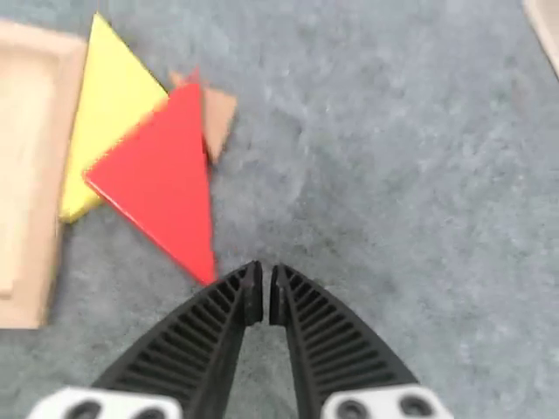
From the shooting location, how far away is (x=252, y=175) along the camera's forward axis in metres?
0.20

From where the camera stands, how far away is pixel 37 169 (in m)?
0.16

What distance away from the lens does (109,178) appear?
0.16 metres

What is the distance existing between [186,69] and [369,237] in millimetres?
127

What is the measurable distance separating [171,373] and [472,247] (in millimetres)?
194

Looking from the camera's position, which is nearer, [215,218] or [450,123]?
[215,218]

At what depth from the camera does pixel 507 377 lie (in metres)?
0.21

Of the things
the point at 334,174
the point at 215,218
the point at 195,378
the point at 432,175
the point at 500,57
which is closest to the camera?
the point at 195,378

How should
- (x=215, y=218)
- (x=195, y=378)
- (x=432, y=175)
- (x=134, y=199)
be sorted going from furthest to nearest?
(x=432, y=175) > (x=215, y=218) > (x=134, y=199) > (x=195, y=378)

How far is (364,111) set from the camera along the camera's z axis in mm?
230

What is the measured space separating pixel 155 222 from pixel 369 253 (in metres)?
0.11

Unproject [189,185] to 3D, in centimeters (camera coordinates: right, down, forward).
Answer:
(-4.3, -1.1, 17.3)

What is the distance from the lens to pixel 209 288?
11.0cm

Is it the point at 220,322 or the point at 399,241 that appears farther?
the point at 399,241

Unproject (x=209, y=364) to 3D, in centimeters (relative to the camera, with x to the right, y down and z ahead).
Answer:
(-1.7, 3.4, 8.6)

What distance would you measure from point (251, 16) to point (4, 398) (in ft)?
0.69

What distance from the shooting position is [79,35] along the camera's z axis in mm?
187

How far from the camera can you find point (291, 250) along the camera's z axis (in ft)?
0.62

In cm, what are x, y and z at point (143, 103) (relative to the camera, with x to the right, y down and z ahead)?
(-6.6, -4.9, 18.2)

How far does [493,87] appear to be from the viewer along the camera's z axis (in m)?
0.27

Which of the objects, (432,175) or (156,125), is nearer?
(156,125)

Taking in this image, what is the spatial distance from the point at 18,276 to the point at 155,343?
0.09 metres

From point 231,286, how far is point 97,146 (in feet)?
0.32
